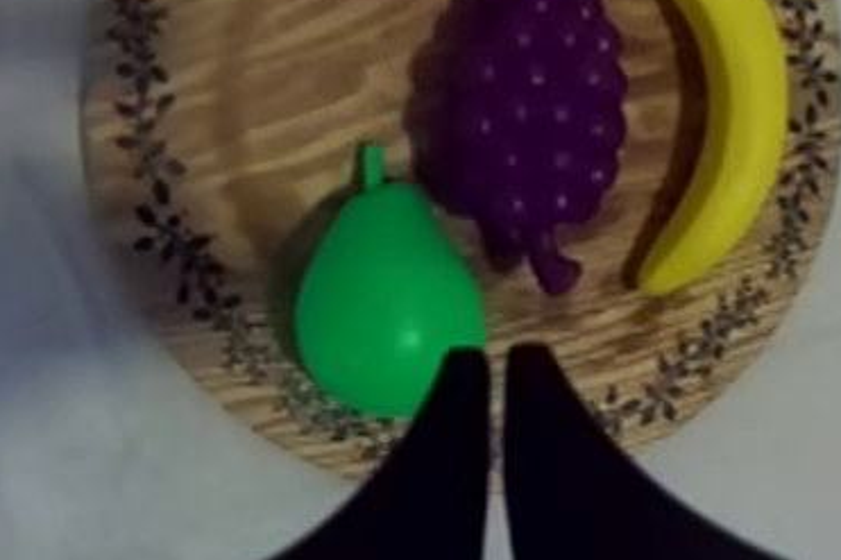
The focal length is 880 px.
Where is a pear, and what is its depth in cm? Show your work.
Location: (381, 293)
Endpoints: (300, 355), (446, 231)
Size in the image = √((446 - 300)² + (355 - 231)²) = 192 px
Real size ≈ 6.7 cm
Distance from the camera = focal length · real size / size in the image = 880 · 6.7 / 192 = 30.7 cm
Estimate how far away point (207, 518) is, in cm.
33.6
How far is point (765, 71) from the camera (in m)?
0.35
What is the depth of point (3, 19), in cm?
29.3
